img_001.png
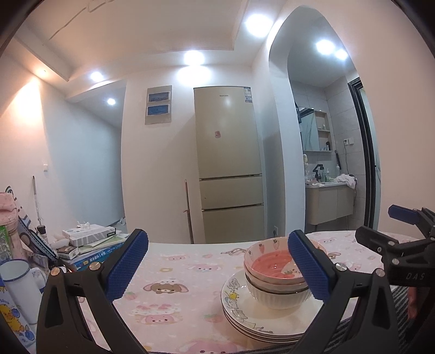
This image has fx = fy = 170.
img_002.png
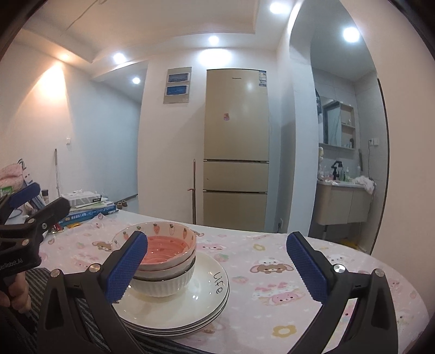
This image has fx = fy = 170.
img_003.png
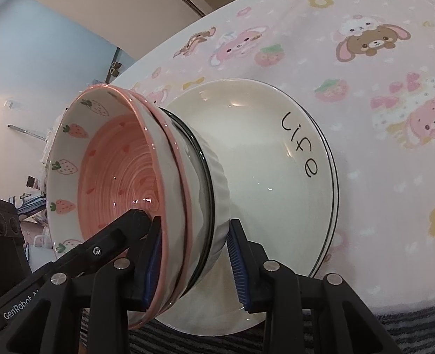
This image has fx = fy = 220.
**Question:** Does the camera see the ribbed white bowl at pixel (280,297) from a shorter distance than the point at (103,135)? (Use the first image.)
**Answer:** yes

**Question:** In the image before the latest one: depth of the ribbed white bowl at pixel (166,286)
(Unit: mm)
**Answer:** 165 millimetres.

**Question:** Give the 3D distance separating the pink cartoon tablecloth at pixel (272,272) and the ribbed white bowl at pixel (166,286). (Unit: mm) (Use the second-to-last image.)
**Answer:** 233 millimetres

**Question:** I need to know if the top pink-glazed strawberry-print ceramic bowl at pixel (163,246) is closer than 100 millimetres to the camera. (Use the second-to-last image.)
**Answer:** no

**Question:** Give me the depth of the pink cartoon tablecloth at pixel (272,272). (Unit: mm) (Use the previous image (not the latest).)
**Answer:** Roughly 303 millimetres.

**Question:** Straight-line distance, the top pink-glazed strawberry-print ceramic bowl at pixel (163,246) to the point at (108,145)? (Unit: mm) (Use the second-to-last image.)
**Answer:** roughly 3221 millimetres

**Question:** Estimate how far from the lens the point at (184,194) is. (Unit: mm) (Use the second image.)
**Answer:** The point at (184,194) sits about 1847 millimetres away.

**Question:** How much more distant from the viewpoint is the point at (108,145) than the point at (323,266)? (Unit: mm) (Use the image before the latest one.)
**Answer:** About 2578 millimetres.

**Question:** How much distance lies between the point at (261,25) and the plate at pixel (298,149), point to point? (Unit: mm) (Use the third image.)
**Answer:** Roughly 203 millimetres in a straight line.

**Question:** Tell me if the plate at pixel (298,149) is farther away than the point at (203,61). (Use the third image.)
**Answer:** no

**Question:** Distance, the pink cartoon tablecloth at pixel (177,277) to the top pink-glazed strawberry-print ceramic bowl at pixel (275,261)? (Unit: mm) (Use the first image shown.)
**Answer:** approx 234 millimetres

